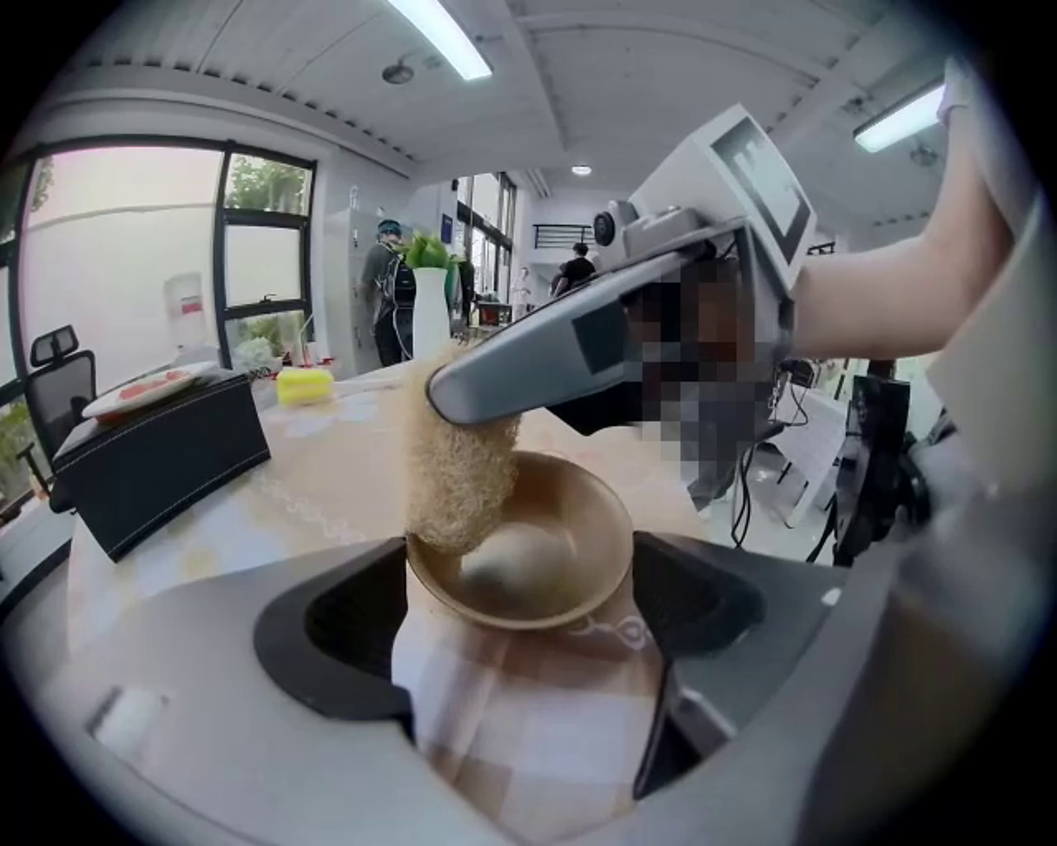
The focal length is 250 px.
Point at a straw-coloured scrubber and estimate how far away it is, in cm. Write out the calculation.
Location: (459, 481)
Endpoints: (403, 446), (514, 446)
Span in the image = 514 - 403 = 111 px
Real span ~ 5.6 cm
Distance = focal length * real span / span in the image = 250 * 5.6 / 111 = 12.6 cm
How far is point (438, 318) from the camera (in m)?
0.545
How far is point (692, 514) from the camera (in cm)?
18.5
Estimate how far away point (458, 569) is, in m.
0.132
